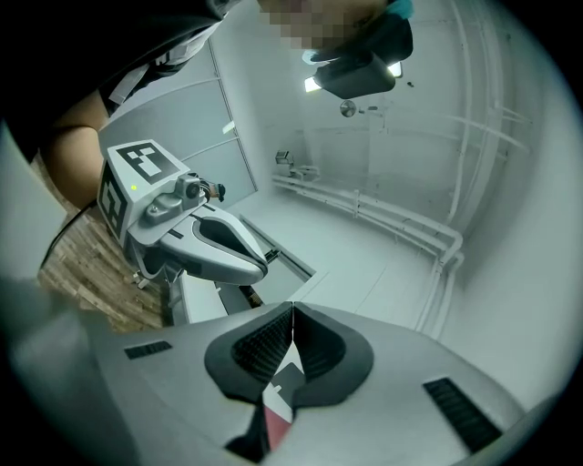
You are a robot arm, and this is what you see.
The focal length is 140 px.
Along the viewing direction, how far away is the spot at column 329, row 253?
The distance between the lens and the spot at column 329, row 253 is 1.68 metres.

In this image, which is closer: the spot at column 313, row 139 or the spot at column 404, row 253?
Of the spot at column 313, row 139 and the spot at column 404, row 253, the camera is closer to the spot at column 404, row 253.

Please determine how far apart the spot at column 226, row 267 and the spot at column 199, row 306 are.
The distance from the spot at column 226, row 267 to the spot at column 199, row 306 is 1.07 metres.

